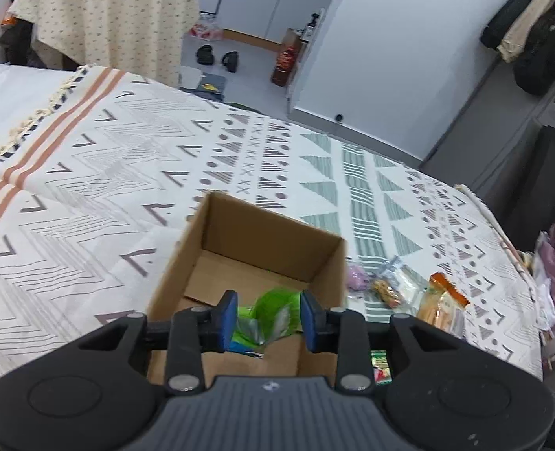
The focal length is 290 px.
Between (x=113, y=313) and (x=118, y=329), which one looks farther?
(x=113, y=313)

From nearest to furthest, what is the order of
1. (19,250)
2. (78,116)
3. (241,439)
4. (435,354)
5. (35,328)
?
(241,439), (435,354), (35,328), (19,250), (78,116)

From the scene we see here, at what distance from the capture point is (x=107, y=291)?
27.0 cm

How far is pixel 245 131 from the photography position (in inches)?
21.76

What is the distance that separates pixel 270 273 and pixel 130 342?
0.277 metres

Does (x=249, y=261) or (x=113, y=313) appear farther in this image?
(x=249, y=261)

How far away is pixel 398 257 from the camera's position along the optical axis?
42.6cm

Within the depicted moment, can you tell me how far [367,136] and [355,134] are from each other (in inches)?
2.90

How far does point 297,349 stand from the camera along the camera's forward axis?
0.294 m

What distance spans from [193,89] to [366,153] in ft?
3.883

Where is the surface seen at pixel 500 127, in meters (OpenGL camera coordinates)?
(1.093, 0.476, -1.060)

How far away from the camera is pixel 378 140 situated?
158.7 cm

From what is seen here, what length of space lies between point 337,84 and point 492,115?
851mm

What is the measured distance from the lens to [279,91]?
1.721 metres

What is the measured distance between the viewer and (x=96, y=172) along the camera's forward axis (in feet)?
1.221

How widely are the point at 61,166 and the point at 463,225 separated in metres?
0.819

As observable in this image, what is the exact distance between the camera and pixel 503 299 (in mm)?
477

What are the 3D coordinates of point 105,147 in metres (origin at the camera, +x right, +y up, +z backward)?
(-0.283, 0.130, -0.412)

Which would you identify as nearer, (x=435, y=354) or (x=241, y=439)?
(x=241, y=439)

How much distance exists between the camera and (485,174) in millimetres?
1142

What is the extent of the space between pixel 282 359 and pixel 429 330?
23.1 centimetres

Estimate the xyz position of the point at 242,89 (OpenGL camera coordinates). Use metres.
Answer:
(-0.205, 0.804, -1.596)

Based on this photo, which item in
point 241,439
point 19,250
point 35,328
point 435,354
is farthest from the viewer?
point 19,250
